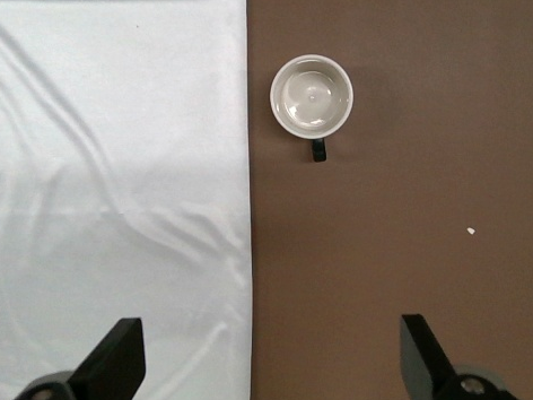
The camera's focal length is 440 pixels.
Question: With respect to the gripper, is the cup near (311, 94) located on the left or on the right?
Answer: Right

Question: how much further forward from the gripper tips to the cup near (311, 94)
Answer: 42.9 cm

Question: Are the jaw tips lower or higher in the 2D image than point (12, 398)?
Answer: Higher

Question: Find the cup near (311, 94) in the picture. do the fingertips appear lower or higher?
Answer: Lower

